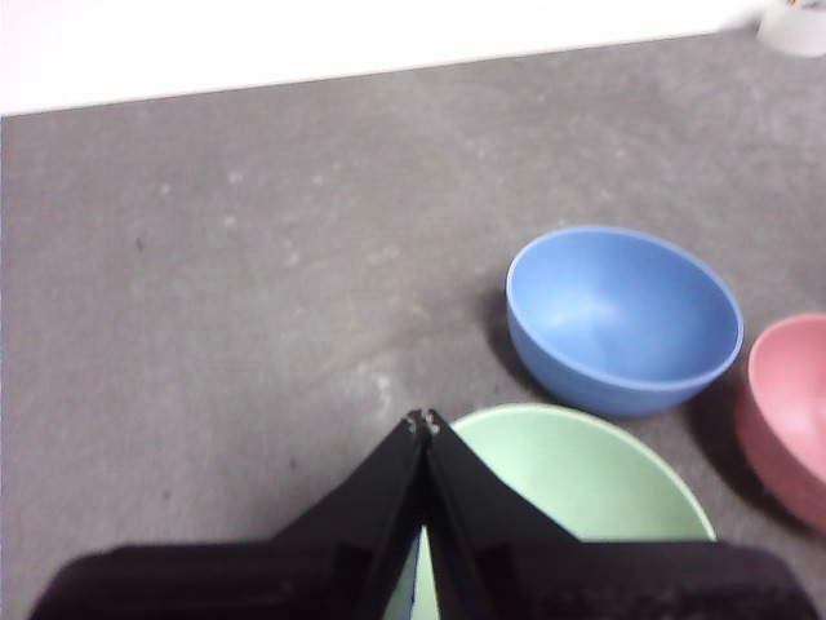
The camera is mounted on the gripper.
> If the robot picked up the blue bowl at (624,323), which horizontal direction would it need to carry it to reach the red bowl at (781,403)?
Right.
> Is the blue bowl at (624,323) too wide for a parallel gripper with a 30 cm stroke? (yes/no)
No.
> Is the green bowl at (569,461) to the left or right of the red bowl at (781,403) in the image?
Left.
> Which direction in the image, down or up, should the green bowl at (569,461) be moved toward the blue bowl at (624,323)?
Up.
